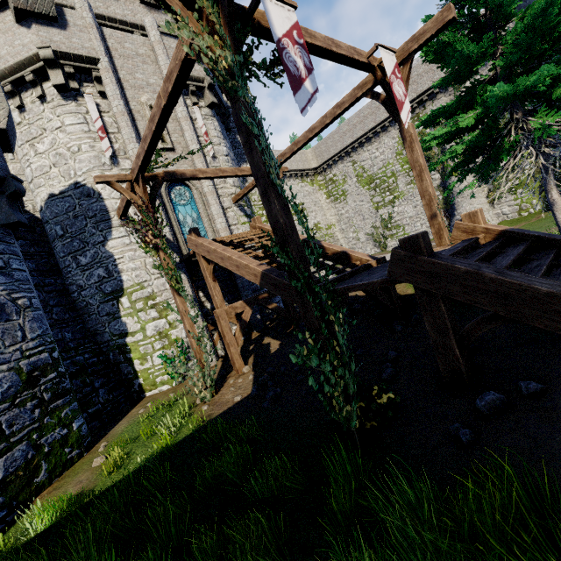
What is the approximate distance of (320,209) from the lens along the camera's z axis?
37438 mm

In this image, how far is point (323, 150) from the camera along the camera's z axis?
35.7 meters

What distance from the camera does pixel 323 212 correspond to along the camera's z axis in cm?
3775

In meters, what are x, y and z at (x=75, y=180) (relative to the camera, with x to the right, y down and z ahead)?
(-8.59, -4.21, 11.77)

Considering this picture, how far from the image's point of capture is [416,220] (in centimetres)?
3014

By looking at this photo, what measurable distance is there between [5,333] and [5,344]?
0.99 ft

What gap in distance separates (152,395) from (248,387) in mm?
5523

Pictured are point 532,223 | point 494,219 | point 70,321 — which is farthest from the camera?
point 494,219

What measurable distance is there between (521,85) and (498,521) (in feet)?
30.8

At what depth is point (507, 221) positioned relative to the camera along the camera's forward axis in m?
24.2

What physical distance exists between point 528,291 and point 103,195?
14.0 metres

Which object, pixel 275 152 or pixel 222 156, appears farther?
pixel 275 152

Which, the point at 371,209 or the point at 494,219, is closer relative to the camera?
the point at 494,219

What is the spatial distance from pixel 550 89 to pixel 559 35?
1.19 meters

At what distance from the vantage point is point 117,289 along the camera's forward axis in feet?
39.1

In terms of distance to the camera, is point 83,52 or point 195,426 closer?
point 195,426

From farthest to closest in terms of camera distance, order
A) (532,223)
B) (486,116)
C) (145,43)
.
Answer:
(532,223) > (145,43) > (486,116)

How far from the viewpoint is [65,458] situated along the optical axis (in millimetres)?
7703

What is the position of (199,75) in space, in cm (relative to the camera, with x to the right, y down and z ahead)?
(-435, -1099, 1505)

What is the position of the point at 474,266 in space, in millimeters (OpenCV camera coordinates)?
(2771, -194, 4004)

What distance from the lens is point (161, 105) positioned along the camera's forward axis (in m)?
6.27

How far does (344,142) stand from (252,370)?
31.4 metres

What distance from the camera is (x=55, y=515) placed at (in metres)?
5.73
